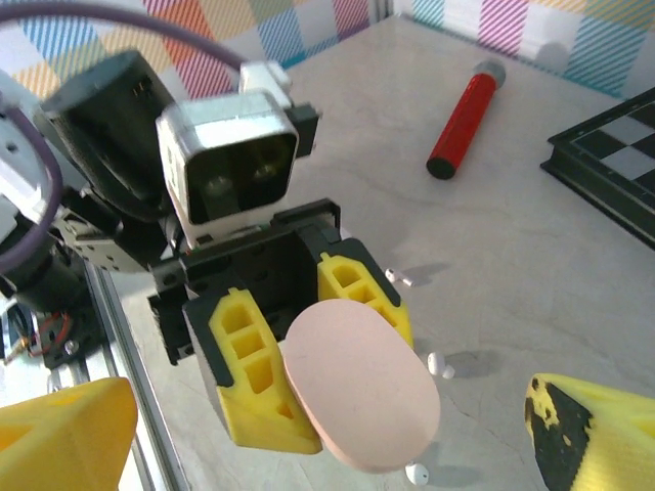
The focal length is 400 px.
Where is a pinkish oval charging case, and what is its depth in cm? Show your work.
Location: (359, 383)
Edge pixels: (316, 303), (407, 463)
Span in pixels = √((407 - 316)² + (463 - 303)²) = 184 px
True span ≈ 5.7 cm
Distance = focal length × true span / span in pixels = 400 × 5.7 / 184 = 12.4 cm
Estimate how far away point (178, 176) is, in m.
0.135
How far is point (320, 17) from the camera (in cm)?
82.5
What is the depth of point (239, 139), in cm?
12.9
